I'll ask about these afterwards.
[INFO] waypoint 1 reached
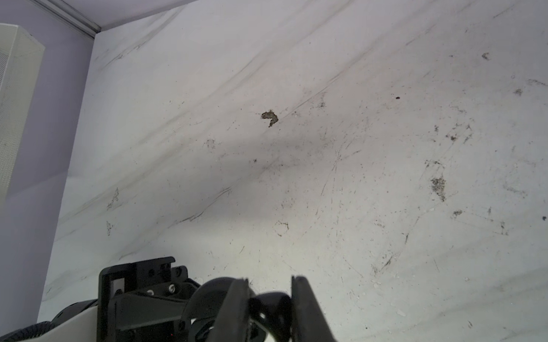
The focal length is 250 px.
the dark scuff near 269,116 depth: 41.8 cm.
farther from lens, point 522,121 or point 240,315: Point 522,121.
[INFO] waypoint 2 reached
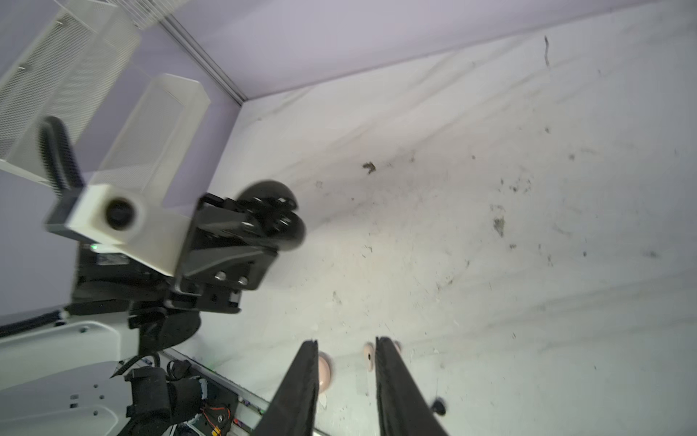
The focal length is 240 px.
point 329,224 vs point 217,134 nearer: Point 329,224.
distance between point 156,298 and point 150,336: 5.3 cm.
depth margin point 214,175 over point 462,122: 29.9 cm.
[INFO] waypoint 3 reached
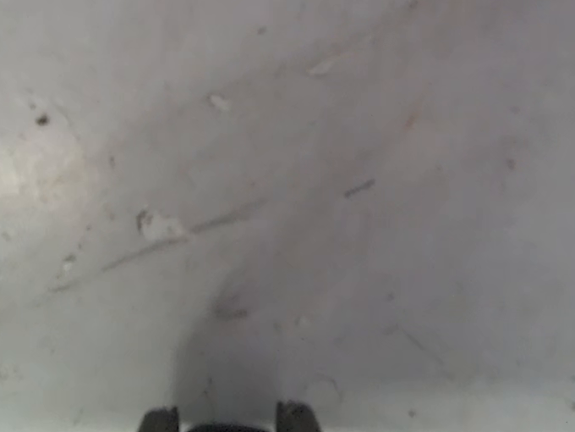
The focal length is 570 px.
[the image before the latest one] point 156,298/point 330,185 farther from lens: Point 330,185.
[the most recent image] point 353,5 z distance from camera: 7.5 cm.
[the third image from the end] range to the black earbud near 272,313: 9.8 cm.
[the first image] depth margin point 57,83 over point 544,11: 29.0 cm.
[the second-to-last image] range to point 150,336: 27.5 cm.
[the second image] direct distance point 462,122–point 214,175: 69.7 cm.
